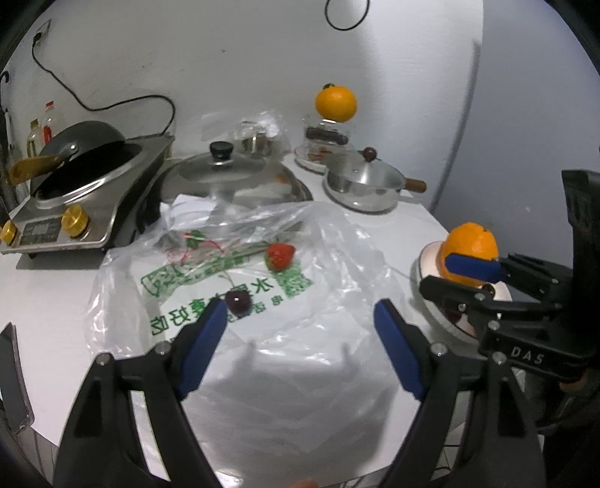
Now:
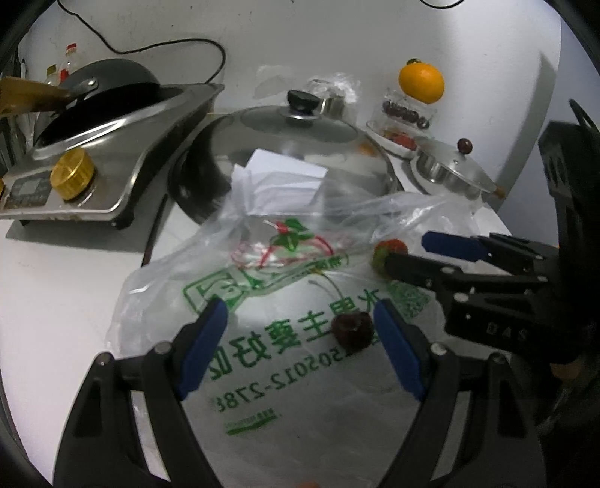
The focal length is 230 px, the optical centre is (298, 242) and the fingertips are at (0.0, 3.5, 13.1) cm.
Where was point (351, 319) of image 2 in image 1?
[235, 294]
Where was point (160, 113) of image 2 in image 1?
[127, 171]
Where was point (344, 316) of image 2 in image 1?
[232, 292]
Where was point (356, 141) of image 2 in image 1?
[271, 172]
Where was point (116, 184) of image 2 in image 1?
[102, 224]
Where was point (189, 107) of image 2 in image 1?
[146, 164]
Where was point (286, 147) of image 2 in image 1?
[213, 187]
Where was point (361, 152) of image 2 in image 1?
[274, 180]
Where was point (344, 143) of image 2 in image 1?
[260, 176]
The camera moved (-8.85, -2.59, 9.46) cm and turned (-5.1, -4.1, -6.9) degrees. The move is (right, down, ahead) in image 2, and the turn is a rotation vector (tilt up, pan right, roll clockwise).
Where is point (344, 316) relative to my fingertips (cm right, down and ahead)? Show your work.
Same point in image 1: (232, 292)
Lens distortion: too large to triangulate
Estimated depth ≈ 14.1 cm
Right of the camera ≈ 3.0 cm
Down from the camera ≈ 4.8 cm
Offset = (right, down, depth) − fingertips = (3.0, 4.8, 14.1) − (0.0, 3.5, 13.1) = (3.0, 1.3, 1.0) cm
Between the fingers? maybe
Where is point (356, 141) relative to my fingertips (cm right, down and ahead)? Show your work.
Same point in image 1: (271, 172)
Lens distortion: too large to triangulate
Estimated depth ≈ 25.4 cm
Right of the camera ≈ 7.0 cm
Down from the camera ≈ -12.3 cm
Offset = (right, down, depth) − fingertips = (7.0, -12.3, 25.4) − (0.0, 3.5, 13.1) = (7.0, -15.8, 12.3) cm
Between the fingers? no
